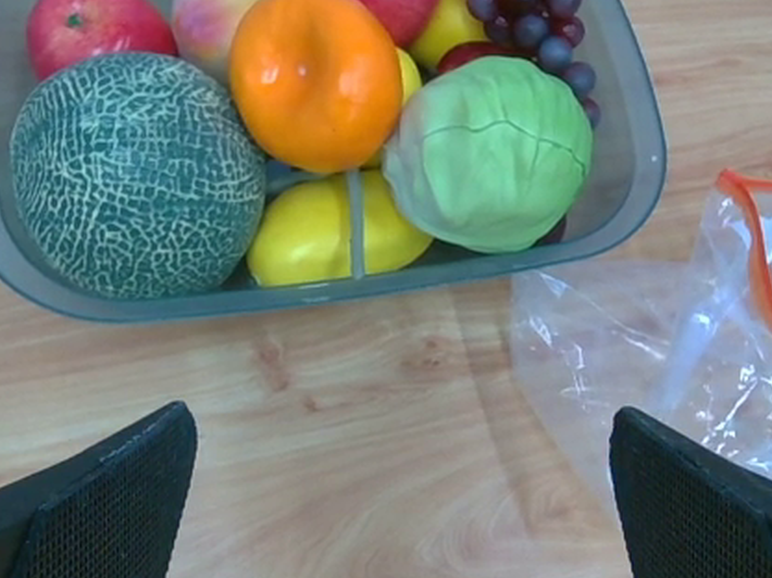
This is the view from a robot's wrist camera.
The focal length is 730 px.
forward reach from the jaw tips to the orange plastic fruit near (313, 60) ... 21.2 centimeters.
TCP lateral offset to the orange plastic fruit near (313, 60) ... Left 4.1 centimeters.
